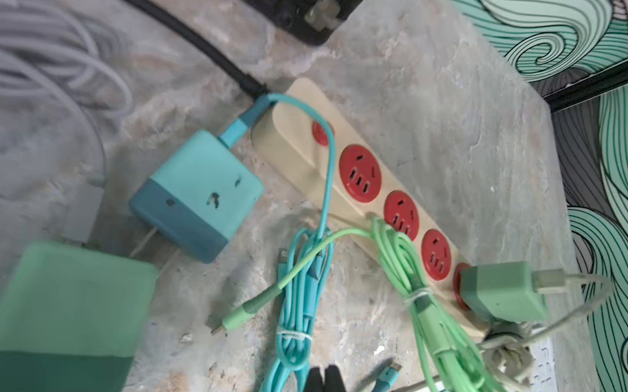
The spot at pixel <218, 159> and the beige power strip at <296, 140>: how much farther off is the second one?
Answer: by 3.1 centimetres
How much further from the camera does the teal plug at <389, 372> appear to be than the green plug at <226, 322>?
Answer: Roughly 5.1 centimetres.
Depth reading at the green charger at <56, 319>?
Answer: 9.6 centimetres from the camera.
How far from the camera would you say the spot at pixel <86, 54> is?
Answer: Roughly 14.3 centimetres from the viewpoint.
Estimate the true distance between the spot at pixel <285, 376> and the beige power strip at <296, 140>.
Answer: 12.3 centimetres or so.
Does the spot at pixel <186, 338> sit beyond the 26 centimetres mark from the camera?
Answer: No.
